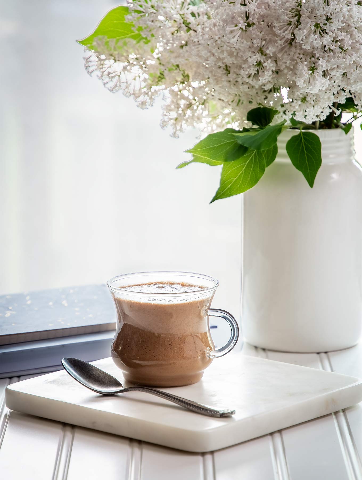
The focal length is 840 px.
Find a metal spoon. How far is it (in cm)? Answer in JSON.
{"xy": [116, 387], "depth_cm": 61.6}
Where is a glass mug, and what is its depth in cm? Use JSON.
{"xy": [166, 328], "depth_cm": 61.3}
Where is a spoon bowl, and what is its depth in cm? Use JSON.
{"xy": [92, 376], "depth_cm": 62.2}
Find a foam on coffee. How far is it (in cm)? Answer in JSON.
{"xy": [165, 291], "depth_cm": 63.7}
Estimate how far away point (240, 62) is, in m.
0.685
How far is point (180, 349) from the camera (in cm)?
61.4
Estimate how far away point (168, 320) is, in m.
0.612
